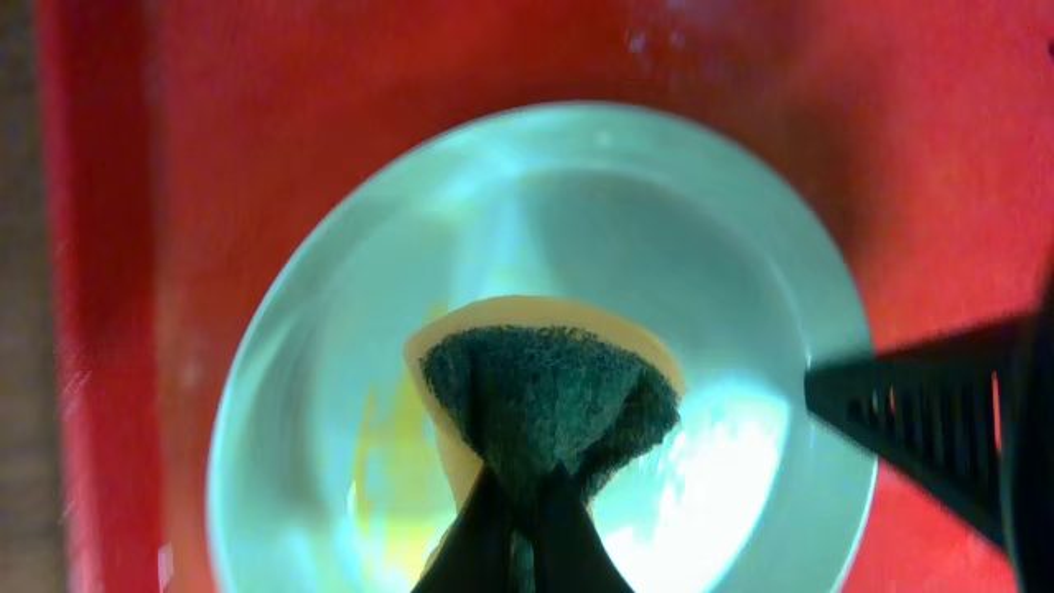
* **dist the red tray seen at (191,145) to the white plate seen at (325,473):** 9 cm
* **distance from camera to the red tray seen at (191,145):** 13 cm
